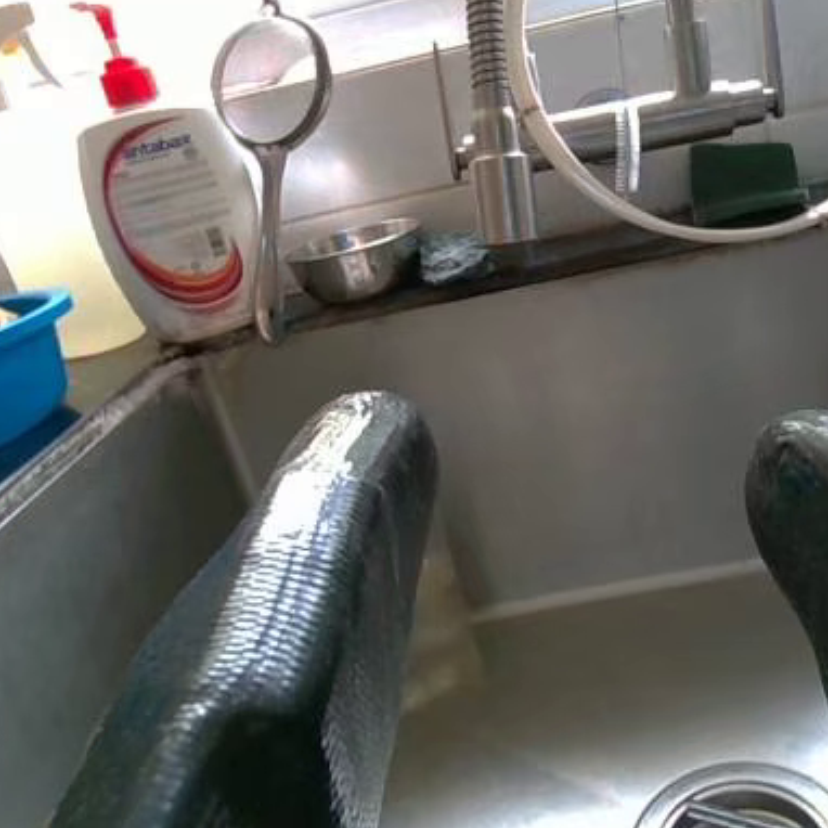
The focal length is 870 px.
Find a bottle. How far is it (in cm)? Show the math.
Location: (170, 189)
Edges: (135, 59), (205, 336)
Apparent span = √((205 − 135)² + (336 − 59)²) = 286 px
True span ≈ 16.0 cm
Distance from the camera = focal length × true span / apparent span = 870 × 16.0 / 286 = 48.7 cm
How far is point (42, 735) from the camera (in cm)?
33.1
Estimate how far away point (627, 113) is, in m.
0.453
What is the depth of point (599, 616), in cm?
56.4
